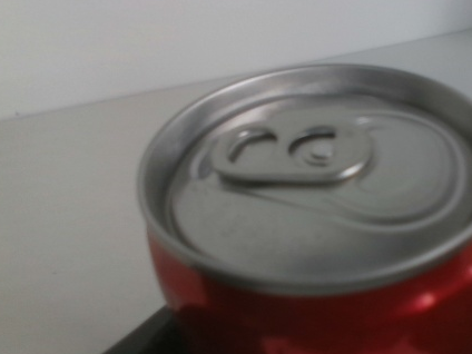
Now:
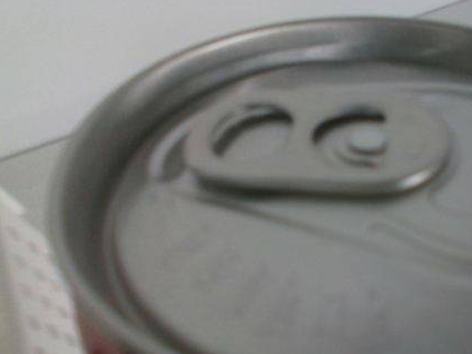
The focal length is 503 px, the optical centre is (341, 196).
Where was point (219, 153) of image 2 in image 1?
moved
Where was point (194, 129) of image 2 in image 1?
moved
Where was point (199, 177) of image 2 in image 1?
moved
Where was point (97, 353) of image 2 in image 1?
on the gripper
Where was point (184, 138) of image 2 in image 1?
moved
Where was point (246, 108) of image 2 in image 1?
moved
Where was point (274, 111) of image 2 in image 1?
moved
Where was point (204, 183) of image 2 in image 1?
moved
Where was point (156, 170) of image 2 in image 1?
moved
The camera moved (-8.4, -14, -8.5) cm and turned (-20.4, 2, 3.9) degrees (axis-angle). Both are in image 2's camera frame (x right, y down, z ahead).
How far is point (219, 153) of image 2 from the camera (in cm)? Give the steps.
Same point in image 1: it moved, so can't triangulate
Depth ≈ 14.8 cm
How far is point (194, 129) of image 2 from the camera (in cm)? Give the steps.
Same point in image 1: it moved, so can't triangulate
Depth ≈ 14.7 cm
